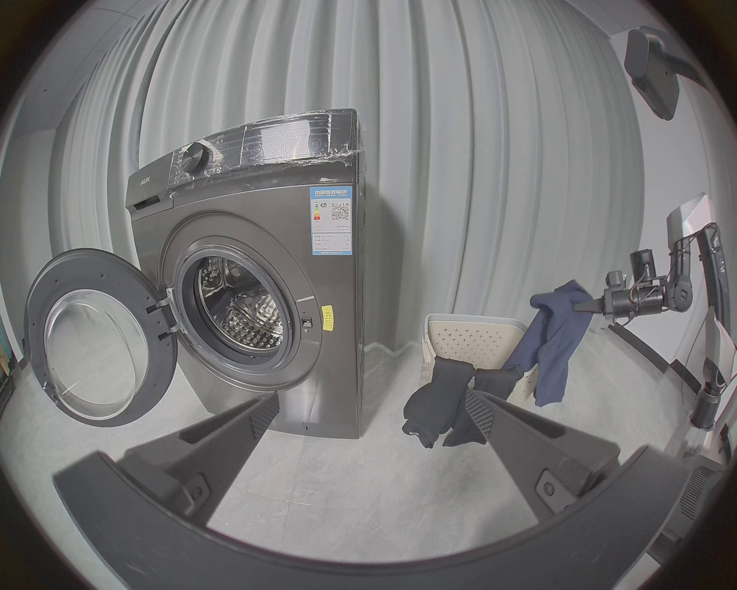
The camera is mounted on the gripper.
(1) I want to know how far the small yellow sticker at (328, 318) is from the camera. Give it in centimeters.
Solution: Roughly 36.8 cm
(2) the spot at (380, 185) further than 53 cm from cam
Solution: Yep
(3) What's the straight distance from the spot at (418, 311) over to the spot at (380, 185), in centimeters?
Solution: Roughly 60.7 cm
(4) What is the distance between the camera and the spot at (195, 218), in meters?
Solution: Roughly 0.301 m
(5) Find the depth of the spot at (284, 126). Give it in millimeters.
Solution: Roughly 239 mm
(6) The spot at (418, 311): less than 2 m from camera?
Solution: Yep
